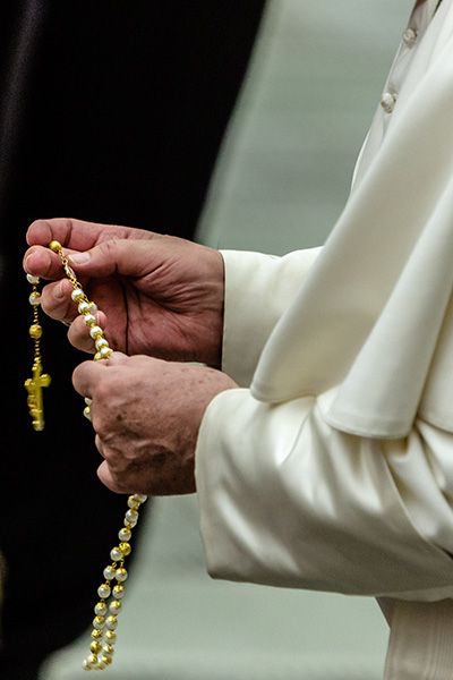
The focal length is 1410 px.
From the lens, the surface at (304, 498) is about 33 inches away.
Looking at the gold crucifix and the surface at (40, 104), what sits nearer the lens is the gold crucifix.
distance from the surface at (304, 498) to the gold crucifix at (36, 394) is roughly 14 inches
